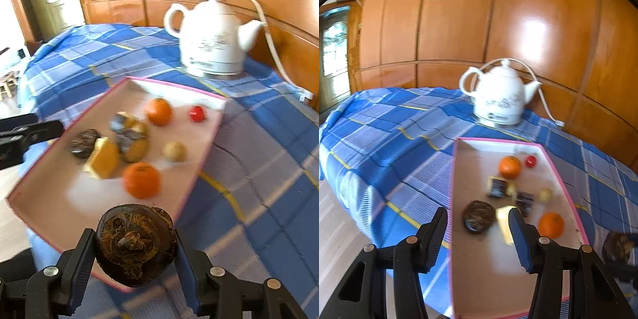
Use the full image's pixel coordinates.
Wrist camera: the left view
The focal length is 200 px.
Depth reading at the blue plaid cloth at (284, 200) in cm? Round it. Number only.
22
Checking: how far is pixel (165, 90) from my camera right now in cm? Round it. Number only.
34
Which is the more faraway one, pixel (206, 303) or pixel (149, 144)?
pixel (149, 144)
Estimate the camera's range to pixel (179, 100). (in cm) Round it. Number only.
34
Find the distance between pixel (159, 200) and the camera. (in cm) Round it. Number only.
22
